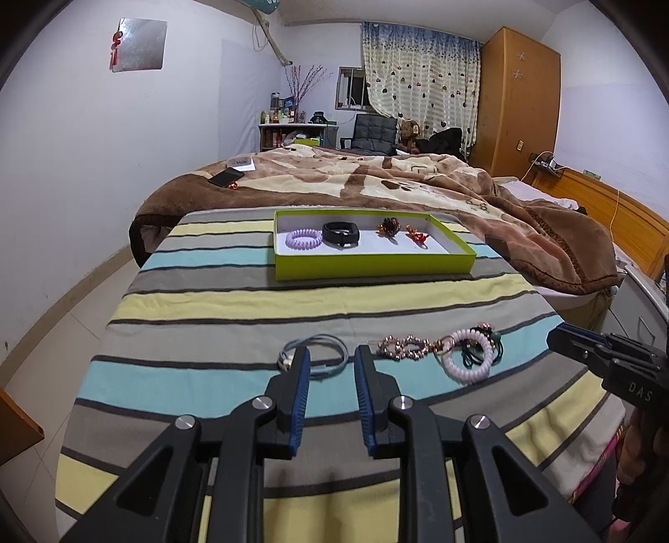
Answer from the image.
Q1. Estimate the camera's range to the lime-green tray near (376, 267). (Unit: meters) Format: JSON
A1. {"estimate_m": 0.303}

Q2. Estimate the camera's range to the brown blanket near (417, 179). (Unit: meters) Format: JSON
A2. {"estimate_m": 1.128}

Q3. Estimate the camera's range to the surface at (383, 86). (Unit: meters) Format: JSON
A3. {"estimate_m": 2.028}

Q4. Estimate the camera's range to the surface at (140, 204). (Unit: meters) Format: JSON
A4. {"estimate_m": 1.212}

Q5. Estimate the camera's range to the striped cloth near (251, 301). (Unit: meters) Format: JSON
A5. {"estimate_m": 0.257}

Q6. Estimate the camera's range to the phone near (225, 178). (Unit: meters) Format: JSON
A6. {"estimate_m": 0.834}

